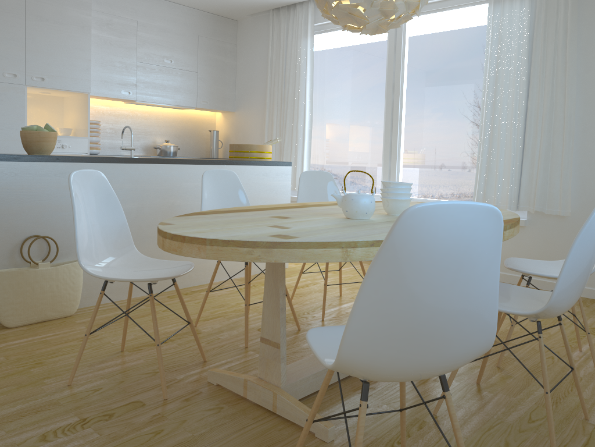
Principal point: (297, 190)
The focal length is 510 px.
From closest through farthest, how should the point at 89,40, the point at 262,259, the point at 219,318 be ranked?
the point at 262,259
the point at 219,318
the point at 89,40

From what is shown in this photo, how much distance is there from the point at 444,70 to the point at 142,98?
3.19m

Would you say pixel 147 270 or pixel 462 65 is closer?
pixel 147 270

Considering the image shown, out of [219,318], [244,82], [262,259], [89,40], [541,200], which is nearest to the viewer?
[262,259]

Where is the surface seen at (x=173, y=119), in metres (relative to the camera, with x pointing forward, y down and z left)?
(6.40, -0.89, 1.54)

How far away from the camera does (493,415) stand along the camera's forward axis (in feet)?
6.64

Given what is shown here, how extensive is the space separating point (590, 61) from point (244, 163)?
2.74 metres

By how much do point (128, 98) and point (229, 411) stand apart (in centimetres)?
428

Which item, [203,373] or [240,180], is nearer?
[203,373]

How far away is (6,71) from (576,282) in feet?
15.1

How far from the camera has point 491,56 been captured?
169 inches

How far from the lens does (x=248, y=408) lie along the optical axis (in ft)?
6.59

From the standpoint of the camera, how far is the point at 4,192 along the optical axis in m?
2.86

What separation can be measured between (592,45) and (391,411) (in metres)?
3.43

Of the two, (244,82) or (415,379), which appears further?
(244,82)

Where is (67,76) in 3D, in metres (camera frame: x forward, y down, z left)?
(4.84, -1.08, 2.16)

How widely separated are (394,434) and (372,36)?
13.9ft

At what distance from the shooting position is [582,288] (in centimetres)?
185

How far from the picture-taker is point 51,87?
4.74 m

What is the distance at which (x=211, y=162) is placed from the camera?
12.8 ft

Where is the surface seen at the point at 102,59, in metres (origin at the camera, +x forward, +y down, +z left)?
(5.28, -1.35, 2.00)

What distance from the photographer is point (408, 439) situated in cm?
182

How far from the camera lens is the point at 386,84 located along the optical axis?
16.9ft
